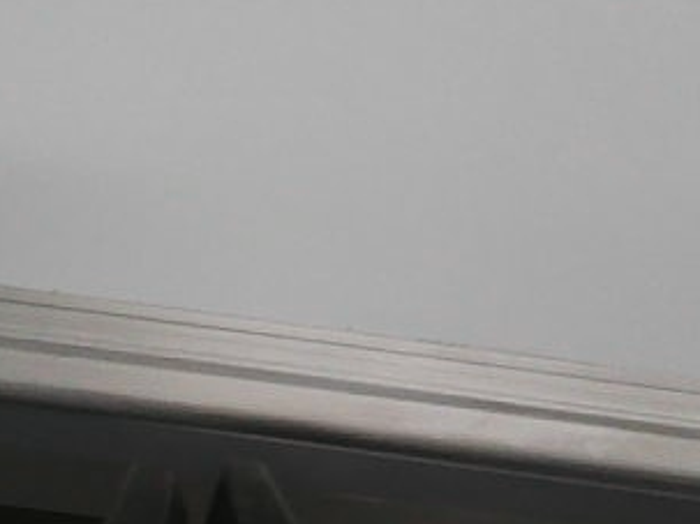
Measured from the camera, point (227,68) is 212 millimetres away.
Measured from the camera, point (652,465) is 203 millimetres away.
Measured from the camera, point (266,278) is 210 millimetres away.
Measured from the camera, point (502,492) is 202 millimetres away.
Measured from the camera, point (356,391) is 206 millimetres away.
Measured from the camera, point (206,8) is 212 millimetres away.
